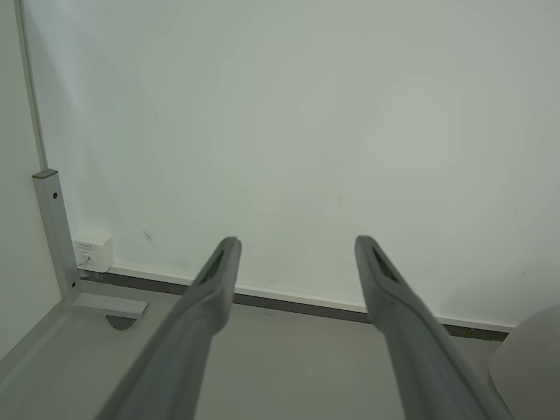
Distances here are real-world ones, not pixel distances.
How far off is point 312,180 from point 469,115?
1.180ft

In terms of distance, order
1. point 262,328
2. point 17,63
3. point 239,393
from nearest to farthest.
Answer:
point 17,63
point 239,393
point 262,328

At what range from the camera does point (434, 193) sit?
0.66 metres

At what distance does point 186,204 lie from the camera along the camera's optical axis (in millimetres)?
711

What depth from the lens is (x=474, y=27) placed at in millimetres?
520

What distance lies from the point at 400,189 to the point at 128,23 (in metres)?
0.67

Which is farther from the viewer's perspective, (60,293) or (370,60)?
(60,293)

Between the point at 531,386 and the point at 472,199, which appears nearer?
the point at 531,386

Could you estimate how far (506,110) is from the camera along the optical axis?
573 mm

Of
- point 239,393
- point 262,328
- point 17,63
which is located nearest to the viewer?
point 17,63

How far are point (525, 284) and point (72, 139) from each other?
123.1 centimetres

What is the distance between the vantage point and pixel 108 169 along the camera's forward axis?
0.69 metres

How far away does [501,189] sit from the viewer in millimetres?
641

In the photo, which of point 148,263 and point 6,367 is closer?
point 6,367

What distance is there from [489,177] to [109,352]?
958 mm

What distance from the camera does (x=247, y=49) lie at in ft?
1.86

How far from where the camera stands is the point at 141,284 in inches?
31.64

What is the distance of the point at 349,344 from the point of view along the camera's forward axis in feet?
2.46

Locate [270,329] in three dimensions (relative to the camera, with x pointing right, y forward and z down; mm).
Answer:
(-24, 758, 326)

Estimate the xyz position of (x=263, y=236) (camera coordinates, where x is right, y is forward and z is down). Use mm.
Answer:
(-42, 732, 69)

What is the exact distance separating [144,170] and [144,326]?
39.0 centimetres

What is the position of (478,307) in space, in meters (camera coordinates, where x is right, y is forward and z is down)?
(0.584, 0.787, 0.287)

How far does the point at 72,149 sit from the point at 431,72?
0.81 meters
